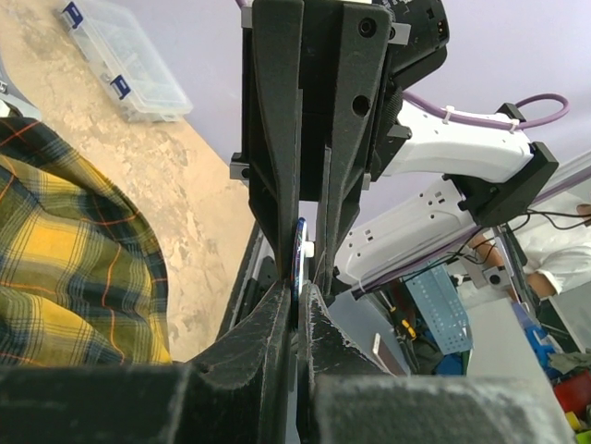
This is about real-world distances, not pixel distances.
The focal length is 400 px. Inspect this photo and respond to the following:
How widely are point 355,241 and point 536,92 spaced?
438 mm

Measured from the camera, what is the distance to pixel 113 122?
582mm

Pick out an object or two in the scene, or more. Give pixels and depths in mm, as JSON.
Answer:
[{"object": "brooch", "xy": [299, 254], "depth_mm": 156}, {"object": "plaid shirt", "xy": [22, 250], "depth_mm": 380}]

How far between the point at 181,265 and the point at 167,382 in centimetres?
53.4

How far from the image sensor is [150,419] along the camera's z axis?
0.031 m

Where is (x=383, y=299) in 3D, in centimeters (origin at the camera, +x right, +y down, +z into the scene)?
(24.8, 21.6, 110.3)

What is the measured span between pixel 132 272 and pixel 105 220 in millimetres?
72

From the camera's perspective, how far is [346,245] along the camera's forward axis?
561 millimetres

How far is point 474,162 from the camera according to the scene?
0.399m

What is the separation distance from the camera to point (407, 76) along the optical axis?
283 mm

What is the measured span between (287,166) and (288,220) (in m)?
0.023

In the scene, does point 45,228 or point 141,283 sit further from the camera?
point 141,283

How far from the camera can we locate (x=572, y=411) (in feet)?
7.266

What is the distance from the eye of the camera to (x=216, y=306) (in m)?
0.559

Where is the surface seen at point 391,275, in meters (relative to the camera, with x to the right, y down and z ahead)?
(0.215, 0.118, 0.872)

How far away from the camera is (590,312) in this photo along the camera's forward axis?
2.651 metres

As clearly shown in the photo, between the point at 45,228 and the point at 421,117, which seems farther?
the point at 45,228

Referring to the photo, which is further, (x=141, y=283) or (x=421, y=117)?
(x=141, y=283)
